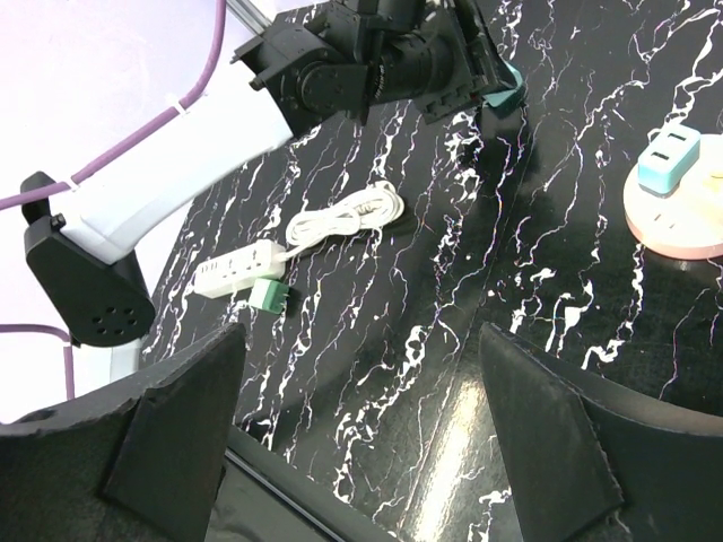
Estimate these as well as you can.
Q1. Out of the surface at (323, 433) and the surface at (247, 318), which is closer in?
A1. The surface at (323, 433) is in front.

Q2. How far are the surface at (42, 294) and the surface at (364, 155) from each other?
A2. Close to 57.9 centimetres.

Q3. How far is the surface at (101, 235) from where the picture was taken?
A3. 32.4 centimetres or so.

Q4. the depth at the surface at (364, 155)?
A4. Its depth is about 61.2 centimetres.

